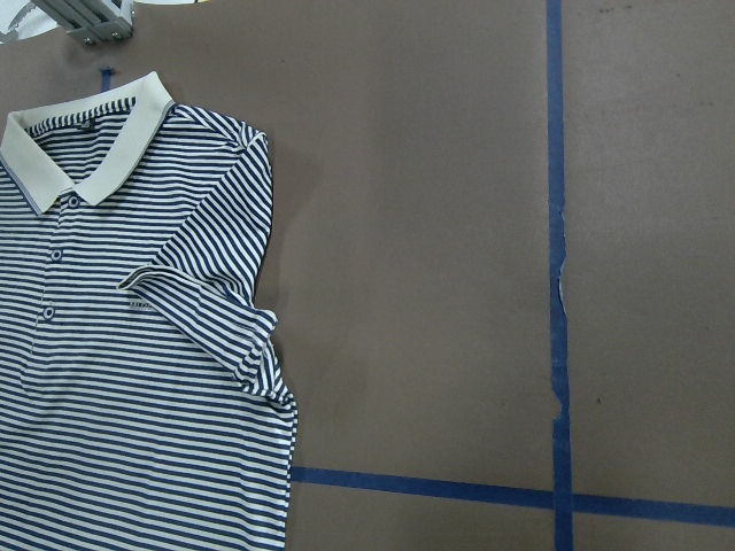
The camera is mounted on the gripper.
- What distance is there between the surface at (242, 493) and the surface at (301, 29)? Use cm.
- Approximately 36.7 centimeters
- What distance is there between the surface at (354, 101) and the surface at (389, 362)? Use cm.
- Approximately 20.4 centimeters
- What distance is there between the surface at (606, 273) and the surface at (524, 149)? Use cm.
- Approximately 10.1 centimeters
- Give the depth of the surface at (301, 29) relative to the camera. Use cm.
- Approximately 44.7 centimeters
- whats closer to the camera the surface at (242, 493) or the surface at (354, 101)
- The surface at (242, 493)
